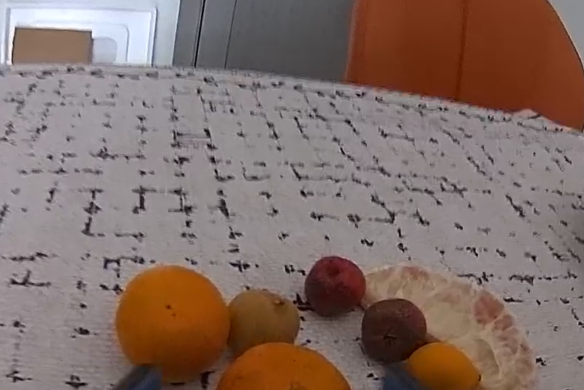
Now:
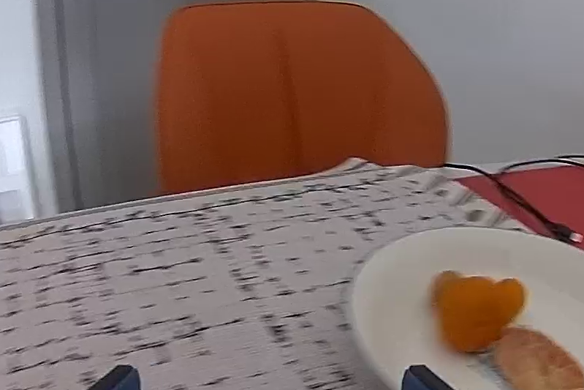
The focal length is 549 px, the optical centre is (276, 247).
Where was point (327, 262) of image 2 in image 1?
[539, 175]
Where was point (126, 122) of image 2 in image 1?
[256, 40]
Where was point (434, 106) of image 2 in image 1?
[580, 93]
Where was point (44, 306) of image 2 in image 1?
[309, 139]
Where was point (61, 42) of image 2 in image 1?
out of view
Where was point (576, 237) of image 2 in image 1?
out of view
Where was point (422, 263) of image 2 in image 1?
out of view
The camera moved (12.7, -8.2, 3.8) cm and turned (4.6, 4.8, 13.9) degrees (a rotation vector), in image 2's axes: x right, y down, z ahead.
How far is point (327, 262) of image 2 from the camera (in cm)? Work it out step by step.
In image 1: (539, 175)
Lens distortion: too large to triangulate
Depth by eye ≈ 38.9 cm
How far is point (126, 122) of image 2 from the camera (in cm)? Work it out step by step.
In image 1: (256, 40)
Lens distortion: too large to triangulate
Depth by eye ≈ 162.1 cm
